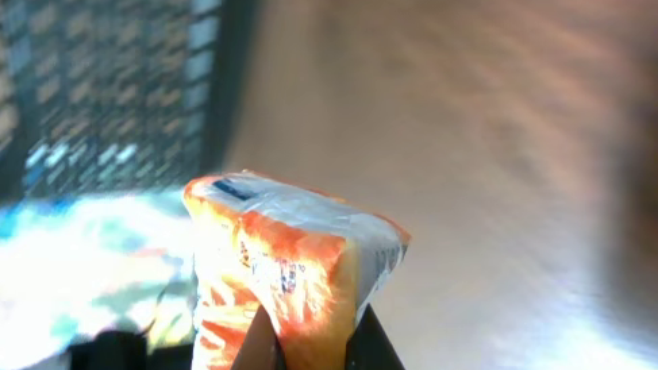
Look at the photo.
(1) Length of the straight line joining the surface at 601,14 and the surface at 578,150?
Solution: Best guess: 4.0 cm.
(2) Quick one: depth of the surface at 578,150?
Solution: Somewhere near 13.7 cm.
(3) I need to know which of the surface at 27,182 and the surface at 357,269 is farther from the camera.
Solution: I'd go with the surface at 27,182.
(4) Let me know the depth of the surface at 605,80.
Solution: I'd say 12.9 cm.
(5) Please determine whether the surface at 223,69 is closer to the camera than the surface at 601,14. Reply YES or NO.
Solution: NO
(6) How far is it from the surface at 615,138 over to the surface at 223,69?
Solution: That's roughly 40.6 cm.
(7) Give me the range from the camera to the surface at 615,138.
Solution: Roughly 12.7 cm.
(8) For the log: distance between the surface at 357,269 and the surface at 27,182?
Solution: Best guess: 49.9 cm.
